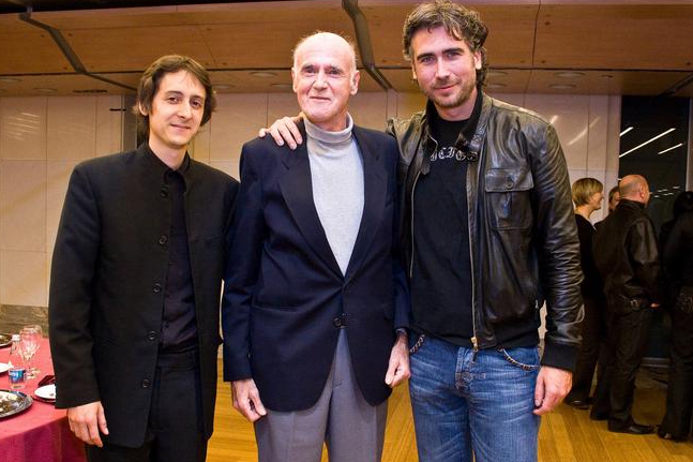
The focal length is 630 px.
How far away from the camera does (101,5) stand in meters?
5.34

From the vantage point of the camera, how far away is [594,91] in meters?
6.46

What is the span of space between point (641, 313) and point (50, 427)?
4.05m

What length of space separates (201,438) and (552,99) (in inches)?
229

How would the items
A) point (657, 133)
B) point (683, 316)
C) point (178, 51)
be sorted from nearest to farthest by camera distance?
point (683, 316)
point (178, 51)
point (657, 133)

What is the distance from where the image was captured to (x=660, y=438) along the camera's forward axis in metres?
4.55

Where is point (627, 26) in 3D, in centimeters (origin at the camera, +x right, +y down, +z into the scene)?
(213, -155, 477)

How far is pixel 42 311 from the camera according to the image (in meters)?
7.85

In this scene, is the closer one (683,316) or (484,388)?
(484,388)

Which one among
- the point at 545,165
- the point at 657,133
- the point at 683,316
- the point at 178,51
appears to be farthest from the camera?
the point at 657,133

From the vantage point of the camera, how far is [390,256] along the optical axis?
2011 mm

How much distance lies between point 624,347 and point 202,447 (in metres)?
3.69

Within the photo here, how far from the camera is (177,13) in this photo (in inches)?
198

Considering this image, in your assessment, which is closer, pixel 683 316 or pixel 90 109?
pixel 683 316

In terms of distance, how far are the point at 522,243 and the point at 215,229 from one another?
37.9 inches

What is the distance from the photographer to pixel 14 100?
7.95 metres

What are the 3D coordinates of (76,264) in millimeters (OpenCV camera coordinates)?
(-793, 98, 1832)

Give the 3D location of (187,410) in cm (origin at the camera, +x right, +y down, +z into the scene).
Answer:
(-49, 55, 194)

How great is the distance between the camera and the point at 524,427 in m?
1.85

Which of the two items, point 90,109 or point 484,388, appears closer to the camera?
point 484,388

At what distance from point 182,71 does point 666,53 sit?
4.53 meters

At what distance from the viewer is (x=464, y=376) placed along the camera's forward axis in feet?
6.10

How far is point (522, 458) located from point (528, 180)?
82 centimetres
